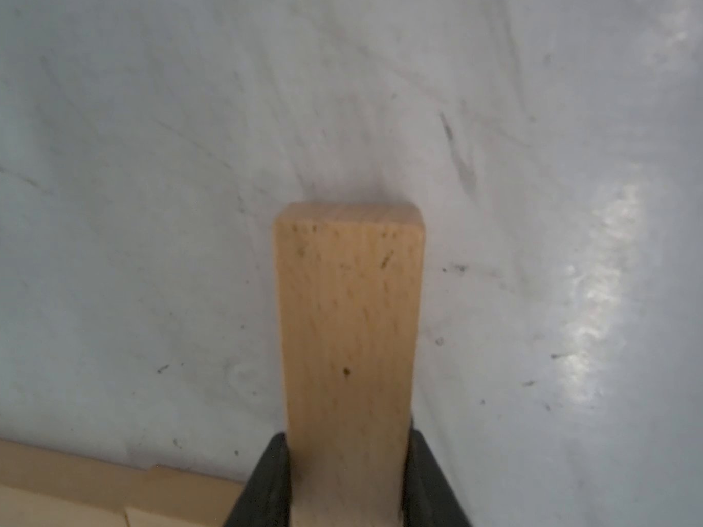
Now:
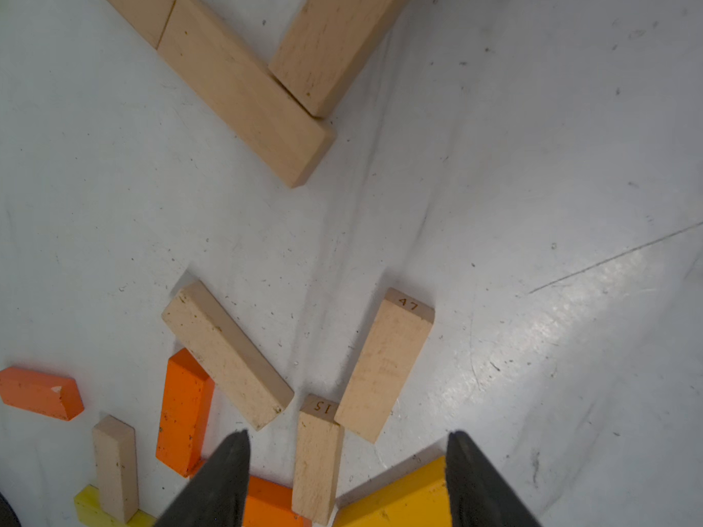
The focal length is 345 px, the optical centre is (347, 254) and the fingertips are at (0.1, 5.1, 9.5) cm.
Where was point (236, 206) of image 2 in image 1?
out of view
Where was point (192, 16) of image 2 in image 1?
[156, 524]
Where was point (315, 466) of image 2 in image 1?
out of view
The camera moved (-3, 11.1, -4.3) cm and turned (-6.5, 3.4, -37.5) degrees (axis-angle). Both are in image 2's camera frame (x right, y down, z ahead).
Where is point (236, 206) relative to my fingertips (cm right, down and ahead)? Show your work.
Same point in image 1: out of view, so can't triangulate
Depth by eye ≈ 18.8 cm
Right of the camera ≈ -6.1 cm
Down from the camera ≈ -2.4 cm
From the fingertips = (right, down, depth) - fingertips = (-6.1, -2.4, 18.8) - (0.1, 5.1, 9.5) = (-6.2, -7.5, 9.3) cm
Would closing now pinch that exact spot? no
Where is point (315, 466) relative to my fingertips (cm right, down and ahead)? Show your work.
Same point in image 1: out of view, so can't triangulate
Depth by eye ≈ 19.8 cm
Right of the camera ≈ -1.8 cm
Down from the camera ≈ 11.4 cm
From the fingertips = (right, down, depth) - fingertips = (-1.8, 11.4, 19.8) - (0.1, 5.1, 9.5) = (-1.9, 6.3, 10.3) cm
Would closing now pinch that exact spot? no
